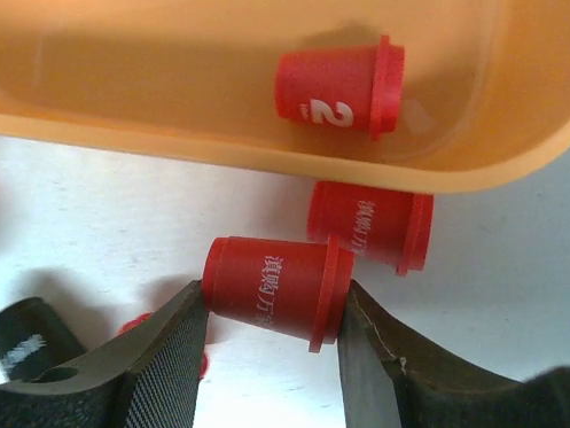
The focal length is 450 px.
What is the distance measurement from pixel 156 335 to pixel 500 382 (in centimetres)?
6.6

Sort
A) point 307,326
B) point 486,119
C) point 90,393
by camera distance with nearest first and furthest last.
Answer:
1. point 90,393
2. point 307,326
3. point 486,119

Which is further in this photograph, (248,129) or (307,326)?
(248,129)

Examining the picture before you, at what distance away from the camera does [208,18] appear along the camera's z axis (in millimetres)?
189

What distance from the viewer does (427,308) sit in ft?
0.607

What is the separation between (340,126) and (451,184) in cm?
6.1

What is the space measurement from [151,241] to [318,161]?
96 mm

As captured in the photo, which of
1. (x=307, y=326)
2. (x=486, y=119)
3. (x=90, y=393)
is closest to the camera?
(x=90, y=393)

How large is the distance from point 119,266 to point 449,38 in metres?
0.165

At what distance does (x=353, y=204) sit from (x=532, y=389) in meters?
0.121

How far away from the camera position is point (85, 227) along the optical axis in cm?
18.8

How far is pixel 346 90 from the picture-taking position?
156mm

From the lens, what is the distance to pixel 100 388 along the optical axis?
2.45 inches

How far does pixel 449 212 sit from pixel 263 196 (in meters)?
0.076

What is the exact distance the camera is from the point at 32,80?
7.45 inches

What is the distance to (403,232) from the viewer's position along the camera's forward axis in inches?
6.05

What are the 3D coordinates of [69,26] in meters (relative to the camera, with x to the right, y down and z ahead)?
(-0.091, -0.078, 0.190)

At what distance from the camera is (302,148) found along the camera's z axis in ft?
0.608

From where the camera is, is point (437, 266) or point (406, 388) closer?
point (406, 388)

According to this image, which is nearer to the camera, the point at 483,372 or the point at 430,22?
the point at 483,372

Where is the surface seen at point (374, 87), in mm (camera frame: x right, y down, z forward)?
(29, -41, 151)

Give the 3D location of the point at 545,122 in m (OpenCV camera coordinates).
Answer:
(0.074, -0.026, 0.131)

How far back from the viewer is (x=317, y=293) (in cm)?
12.8
